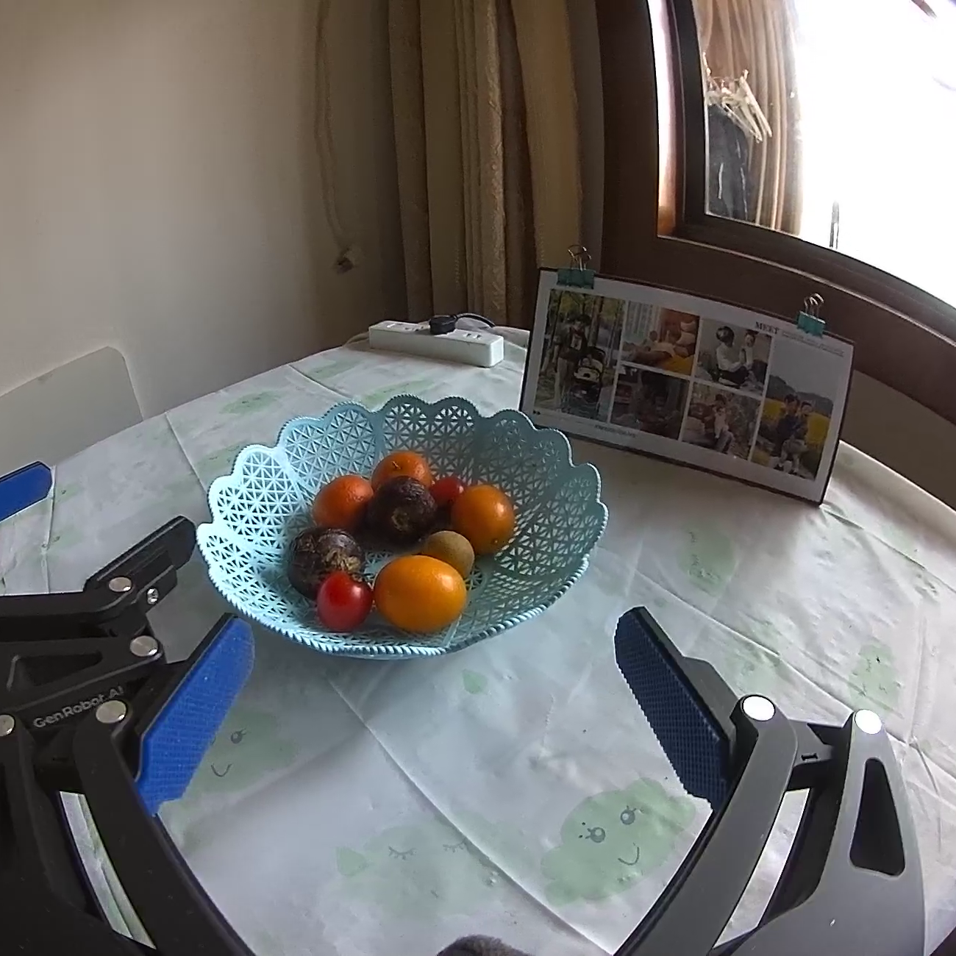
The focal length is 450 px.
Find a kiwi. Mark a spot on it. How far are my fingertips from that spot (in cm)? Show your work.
Where the fingertips would meet: at (438, 609), depth ~ 12.9 cm
Kiwi: at (447, 552), depth ~ 23.5 cm
Ahead = object depth - fingertip depth = 23.5 - 12.9 = 10.6 cm
Right of the fingertips ~ 0.6 cm
Down from the fingertips ~ -0.1 cm
Distance = sqrt(ahead**2 + right**2 + down**2) = sqrt(10.6**2 + 0.6**2 + (-0.1)**2) = 10.6 cm
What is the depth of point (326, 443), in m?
0.309
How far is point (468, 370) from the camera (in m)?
0.514
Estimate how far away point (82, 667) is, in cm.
8.0
